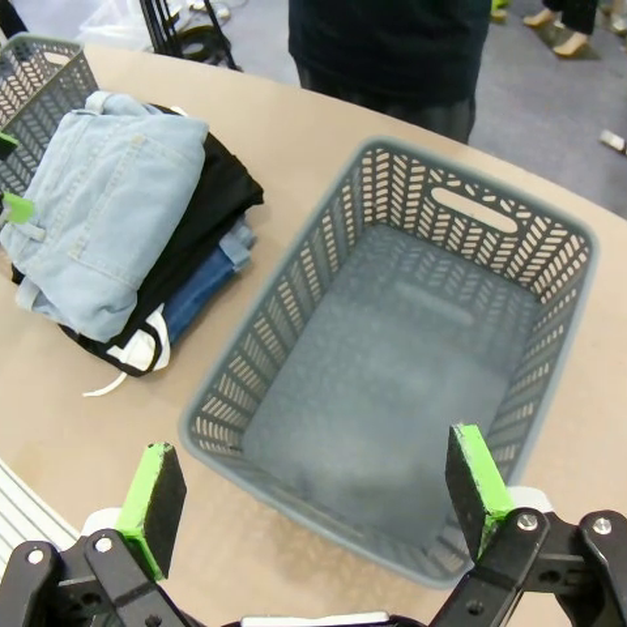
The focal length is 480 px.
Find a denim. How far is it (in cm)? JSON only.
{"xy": [110, 190], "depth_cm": 39.1}
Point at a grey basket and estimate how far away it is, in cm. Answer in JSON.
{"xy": [409, 319], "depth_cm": 46.0}
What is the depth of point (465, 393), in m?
0.432
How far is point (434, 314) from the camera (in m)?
0.461
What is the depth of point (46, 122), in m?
0.507
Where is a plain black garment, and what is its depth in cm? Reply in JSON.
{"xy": [409, 51], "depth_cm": 59.1}
